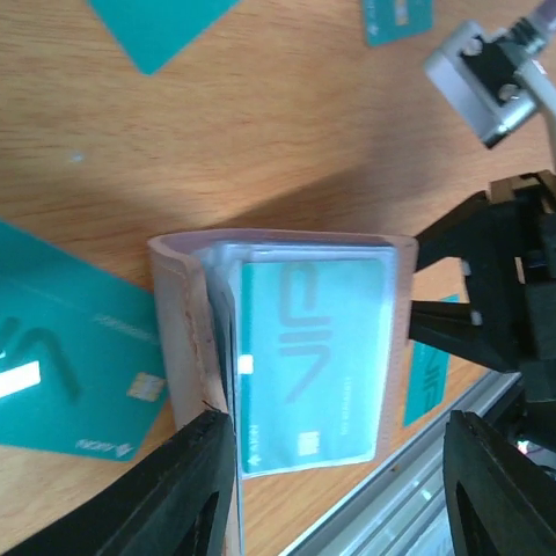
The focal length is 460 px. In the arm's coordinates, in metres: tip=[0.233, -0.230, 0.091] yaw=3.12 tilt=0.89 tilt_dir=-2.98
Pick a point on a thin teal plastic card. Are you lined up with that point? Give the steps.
Thin teal plastic card: pixel (67, 367)
Spot straight below the gripper: (216, 368)
Gap right in the image ≈ -0.024 m
Gap up in the image ≈ -0.005 m
Image right, in the arm's axes = (cos(yaw), sin(yaw)) = (cos(3.12), sin(3.12)) = (-1.000, 0.022)
Image up, in the arm's axes = (-sin(yaw), cos(yaw)) = (-0.022, -1.000)
Move = gap right · image right + gap up · image up = -0.024 · (-1.000, 0.022) + (-0.005) · (-0.022, -1.000) = (0.024, 0.004) m
Target = tip + move = (0.233, -0.230) + (0.024, 0.004) = (0.257, -0.226) m
Length of the move = √(0.024² + 0.004²) = 0.024 m
Lined up (within 0.02 m)? 0.024 ≥ 0.02, so no
